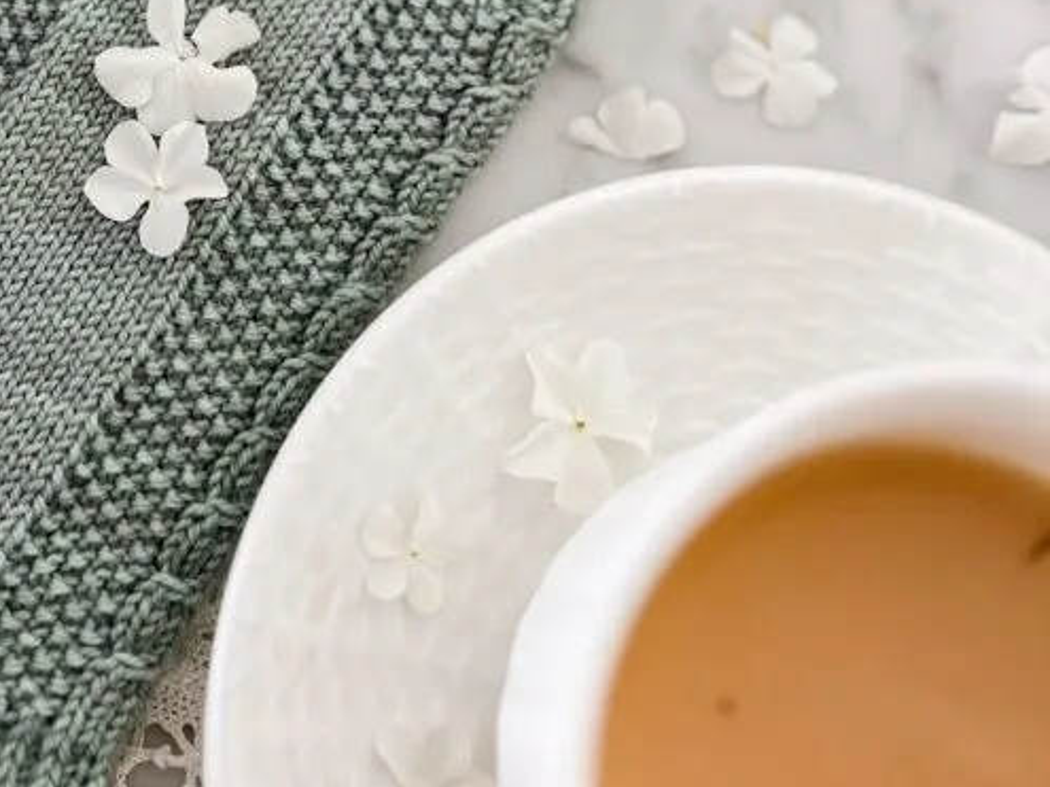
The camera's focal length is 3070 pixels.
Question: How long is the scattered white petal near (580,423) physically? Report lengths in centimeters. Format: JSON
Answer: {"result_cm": 2.6}

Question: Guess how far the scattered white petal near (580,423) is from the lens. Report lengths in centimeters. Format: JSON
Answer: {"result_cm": 45.7}

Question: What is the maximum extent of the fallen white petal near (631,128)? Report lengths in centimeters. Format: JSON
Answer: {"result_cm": 1.9}

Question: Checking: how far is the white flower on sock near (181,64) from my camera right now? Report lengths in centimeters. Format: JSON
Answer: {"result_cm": 48.2}

